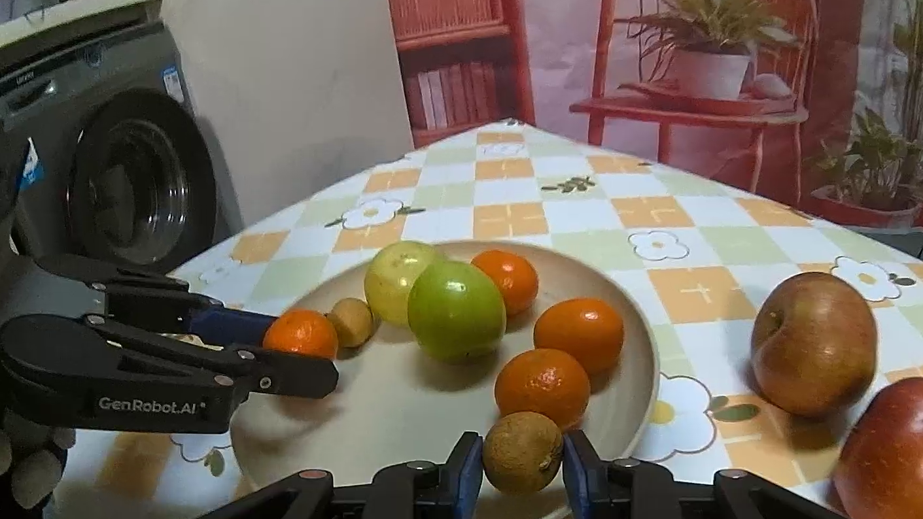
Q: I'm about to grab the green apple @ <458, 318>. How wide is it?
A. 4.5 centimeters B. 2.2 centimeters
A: A.
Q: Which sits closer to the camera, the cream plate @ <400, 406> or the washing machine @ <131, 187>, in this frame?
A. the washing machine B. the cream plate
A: B.
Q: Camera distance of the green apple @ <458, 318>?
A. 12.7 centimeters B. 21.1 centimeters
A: B.
